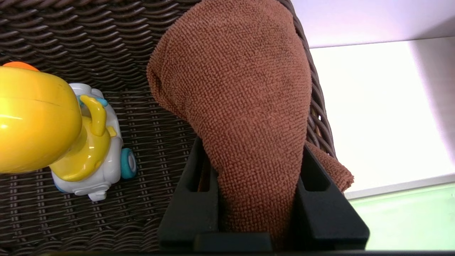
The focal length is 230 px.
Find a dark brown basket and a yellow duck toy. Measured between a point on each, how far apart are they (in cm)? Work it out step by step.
Dark brown basket: at (86, 39), depth: about 16.3 cm
Yellow duck toy: at (60, 138), depth: about 11.4 cm
Offset in the image plane: about 7.1 cm
Depth offset = 16.3 - 11.4 = 4.9 cm
Distance = sqrt(offset in the image plane^2 + depth offset^2) = sqrt(7.1^2 + 4.9^2) = 8.6 cm
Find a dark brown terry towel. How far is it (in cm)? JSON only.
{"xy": [229, 75], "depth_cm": 7.7}
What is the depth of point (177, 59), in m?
0.083
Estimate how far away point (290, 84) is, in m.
0.082
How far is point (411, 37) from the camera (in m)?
0.277
